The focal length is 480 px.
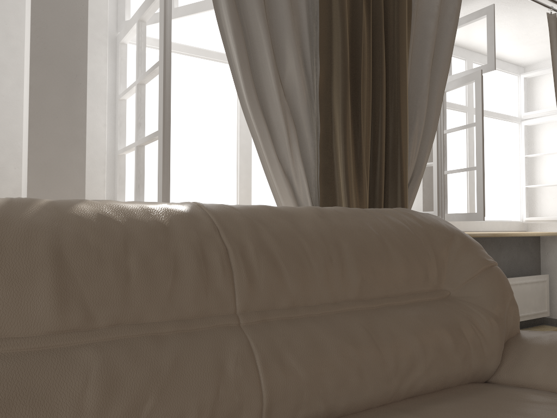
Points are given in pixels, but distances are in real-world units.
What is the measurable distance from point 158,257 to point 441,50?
2126 millimetres

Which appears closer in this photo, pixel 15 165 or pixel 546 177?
pixel 15 165

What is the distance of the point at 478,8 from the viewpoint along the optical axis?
3.23 meters

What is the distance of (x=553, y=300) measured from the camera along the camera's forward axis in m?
4.14

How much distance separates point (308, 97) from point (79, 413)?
1565 millimetres

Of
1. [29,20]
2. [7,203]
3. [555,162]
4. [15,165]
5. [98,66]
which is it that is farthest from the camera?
[555,162]

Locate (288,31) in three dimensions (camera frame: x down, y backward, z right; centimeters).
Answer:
(-71, -194, 4)

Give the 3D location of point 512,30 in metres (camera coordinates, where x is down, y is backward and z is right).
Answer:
(-1.32, -3.58, 1.74)

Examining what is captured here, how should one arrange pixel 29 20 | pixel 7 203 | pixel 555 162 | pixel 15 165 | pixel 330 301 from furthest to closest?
pixel 555 162, pixel 15 165, pixel 29 20, pixel 330 301, pixel 7 203

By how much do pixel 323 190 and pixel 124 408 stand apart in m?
1.36

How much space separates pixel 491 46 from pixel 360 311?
8.36 feet

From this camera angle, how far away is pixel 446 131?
317 centimetres

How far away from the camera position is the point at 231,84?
112 inches

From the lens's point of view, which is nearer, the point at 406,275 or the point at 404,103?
the point at 406,275

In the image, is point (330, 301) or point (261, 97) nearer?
point (330, 301)

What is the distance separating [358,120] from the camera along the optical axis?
2021 mm

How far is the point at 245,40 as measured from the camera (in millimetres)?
1909

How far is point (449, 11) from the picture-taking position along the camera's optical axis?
99.8 inches

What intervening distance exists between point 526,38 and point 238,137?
99.3 inches

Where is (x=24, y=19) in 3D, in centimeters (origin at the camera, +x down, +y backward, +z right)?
(-82, -209, -110)

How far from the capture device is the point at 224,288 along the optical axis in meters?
0.93

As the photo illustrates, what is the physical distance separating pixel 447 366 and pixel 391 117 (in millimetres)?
1324

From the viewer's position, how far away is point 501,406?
981 millimetres
